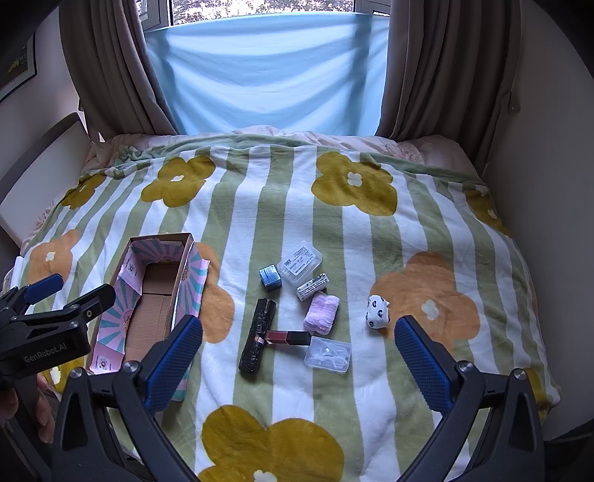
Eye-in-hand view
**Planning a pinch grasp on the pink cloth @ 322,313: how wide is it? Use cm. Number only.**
5.2

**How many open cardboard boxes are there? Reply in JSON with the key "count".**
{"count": 1}

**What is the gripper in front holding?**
The gripper in front isn't holding anything.

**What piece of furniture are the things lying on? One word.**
Bed

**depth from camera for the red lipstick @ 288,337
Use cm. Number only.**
38.2

